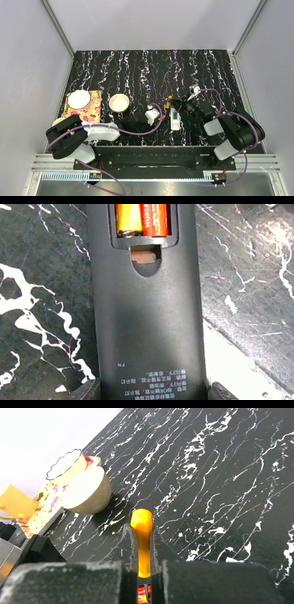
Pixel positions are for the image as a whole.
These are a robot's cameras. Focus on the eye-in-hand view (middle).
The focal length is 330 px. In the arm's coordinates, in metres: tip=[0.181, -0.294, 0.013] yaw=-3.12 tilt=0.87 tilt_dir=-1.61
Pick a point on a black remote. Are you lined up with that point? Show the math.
Black remote: pixel (148, 335)
Going straight down, the gripper lands at: (153, 389)
Offset right in the picture ≈ -0.004 m
Offset up in the picture ≈ 0.023 m
Picture right, in the arm's axes = (cos(yaw), sin(yaw)) = (cos(-3.12), sin(-3.12)) = (-1.000, -0.022)
Picture up, in the arm's axes = (-sin(yaw), cos(yaw)) = (0.022, -1.000)
Move = offset right · picture right + offset up · picture up = -0.004 · (-1.000, -0.022) + 0.023 · (0.022, -1.000) = (0.005, -0.023) m
New position = tip + move = (0.181, -0.294) + (0.005, -0.023) = (0.186, -0.317) m
Length of the move = √(0.005² + (-0.023)²) = 0.024 m
Lined up (within 0.02 m)? 0.024 ≥ 0.02, so no
